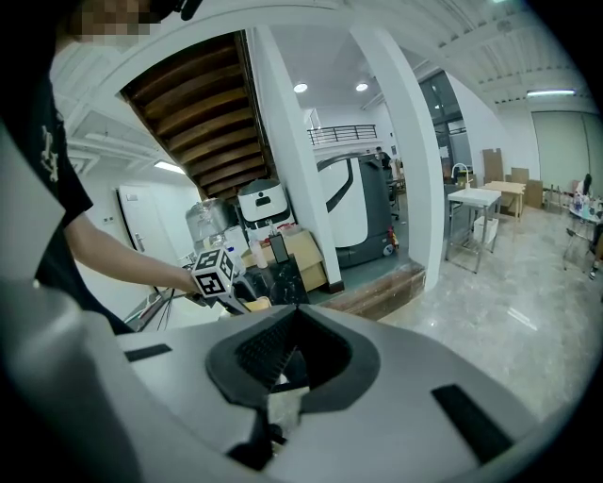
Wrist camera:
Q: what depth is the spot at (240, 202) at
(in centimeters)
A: Roughly 154 centimeters.
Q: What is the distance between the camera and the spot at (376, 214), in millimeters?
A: Roughly 1234 millimeters from the viewpoint.
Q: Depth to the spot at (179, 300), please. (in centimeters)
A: About 54 centimeters from the camera.
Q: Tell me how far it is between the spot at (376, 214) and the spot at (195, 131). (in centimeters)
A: 231 centimeters
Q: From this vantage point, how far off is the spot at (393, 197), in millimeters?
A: 2437 millimeters or so.
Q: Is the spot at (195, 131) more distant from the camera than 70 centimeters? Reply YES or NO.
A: YES
